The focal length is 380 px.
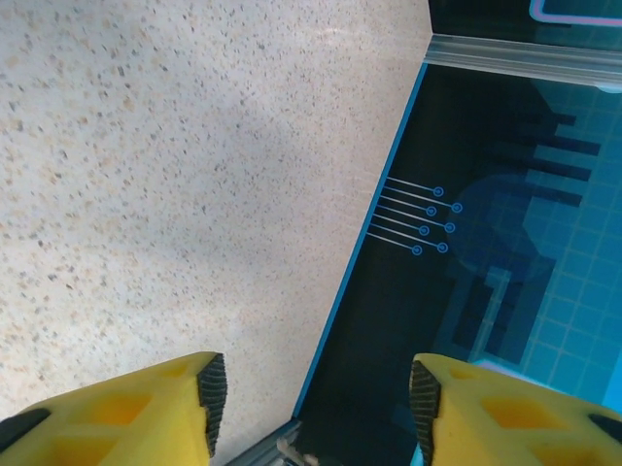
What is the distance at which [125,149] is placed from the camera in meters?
0.21

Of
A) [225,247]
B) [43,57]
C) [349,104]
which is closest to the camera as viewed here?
[43,57]

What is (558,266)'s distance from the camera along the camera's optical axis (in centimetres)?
58.9

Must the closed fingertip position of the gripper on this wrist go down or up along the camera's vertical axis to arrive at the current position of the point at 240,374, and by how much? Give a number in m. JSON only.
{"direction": "down", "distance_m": 0.125}

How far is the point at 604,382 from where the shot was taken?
540 mm

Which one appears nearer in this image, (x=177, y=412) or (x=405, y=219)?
(x=177, y=412)

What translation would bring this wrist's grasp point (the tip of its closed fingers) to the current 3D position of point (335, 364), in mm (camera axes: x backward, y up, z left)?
(-601, -209, -44)

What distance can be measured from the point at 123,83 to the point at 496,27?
25.32 inches

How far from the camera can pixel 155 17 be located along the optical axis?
0.662 feet

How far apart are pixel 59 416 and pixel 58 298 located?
0.17m

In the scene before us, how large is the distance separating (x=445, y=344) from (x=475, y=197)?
0.26 m

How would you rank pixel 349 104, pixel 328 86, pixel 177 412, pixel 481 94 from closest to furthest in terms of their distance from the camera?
pixel 177 412
pixel 328 86
pixel 349 104
pixel 481 94

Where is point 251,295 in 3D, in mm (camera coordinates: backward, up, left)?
(-388, -65, 61)

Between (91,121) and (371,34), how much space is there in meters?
0.36

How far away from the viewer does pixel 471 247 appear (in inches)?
25.29

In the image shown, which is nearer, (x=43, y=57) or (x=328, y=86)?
(x=43, y=57)

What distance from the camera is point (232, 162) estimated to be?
0.973ft

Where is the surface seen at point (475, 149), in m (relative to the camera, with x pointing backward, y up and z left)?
(-0.668, 0.148, -0.292)

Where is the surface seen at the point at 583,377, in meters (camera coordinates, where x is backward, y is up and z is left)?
(-0.551, -0.213, -0.401)

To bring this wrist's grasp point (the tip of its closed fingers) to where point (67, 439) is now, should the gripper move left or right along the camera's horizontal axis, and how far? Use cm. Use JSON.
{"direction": "left", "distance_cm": 3.8}

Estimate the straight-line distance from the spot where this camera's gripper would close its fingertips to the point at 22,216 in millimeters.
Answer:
165

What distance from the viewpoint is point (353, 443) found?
2.167 ft

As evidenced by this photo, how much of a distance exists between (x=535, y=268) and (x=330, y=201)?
36.3 cm

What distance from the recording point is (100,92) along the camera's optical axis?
189mm

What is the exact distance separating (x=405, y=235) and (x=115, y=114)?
565mm

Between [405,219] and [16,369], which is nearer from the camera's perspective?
[16,369]

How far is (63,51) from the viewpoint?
0.17m
